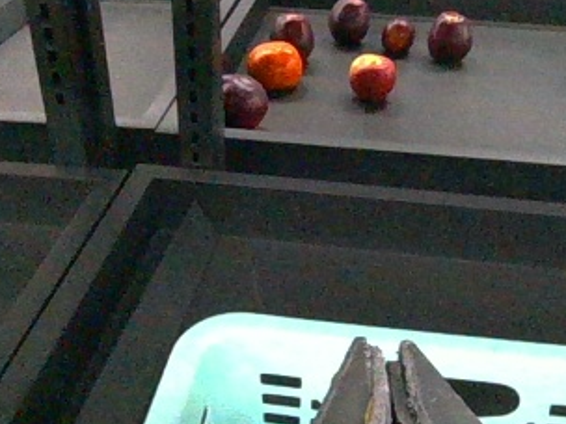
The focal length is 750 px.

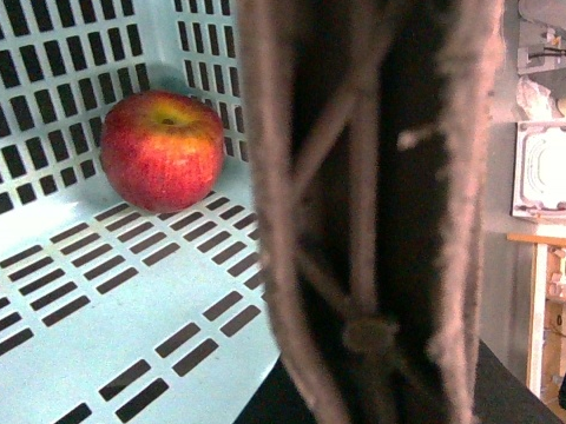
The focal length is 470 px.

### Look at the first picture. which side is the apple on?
Right.

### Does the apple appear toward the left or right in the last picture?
Left.

